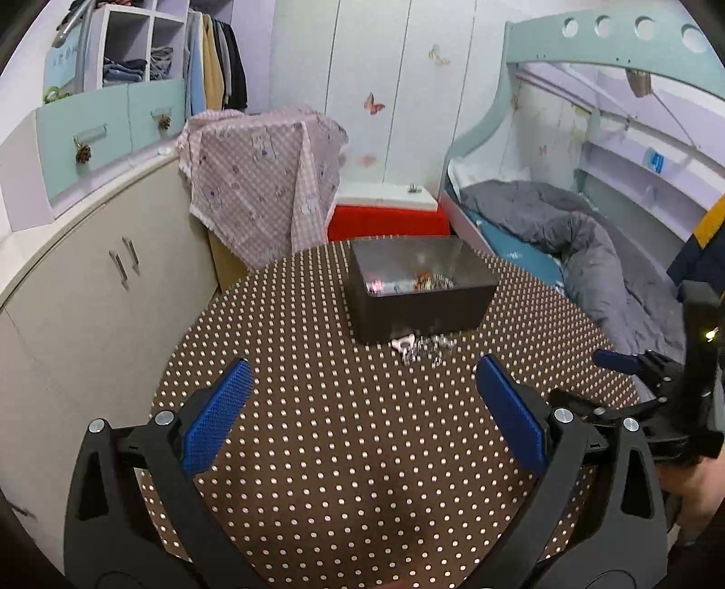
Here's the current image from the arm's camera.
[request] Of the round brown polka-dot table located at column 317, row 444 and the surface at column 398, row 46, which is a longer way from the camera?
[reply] The surface at column 398, row 46 lies farther out.
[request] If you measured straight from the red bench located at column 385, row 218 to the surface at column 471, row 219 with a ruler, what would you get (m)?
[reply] Straight line: 0.442m.
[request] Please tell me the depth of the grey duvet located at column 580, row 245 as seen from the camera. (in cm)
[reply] 87.1cm from the camera.
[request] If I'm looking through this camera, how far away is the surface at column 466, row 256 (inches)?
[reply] Somewhere near 12.5in.
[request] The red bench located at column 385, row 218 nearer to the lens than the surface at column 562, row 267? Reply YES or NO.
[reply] NO
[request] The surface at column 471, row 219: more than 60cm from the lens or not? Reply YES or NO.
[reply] YES
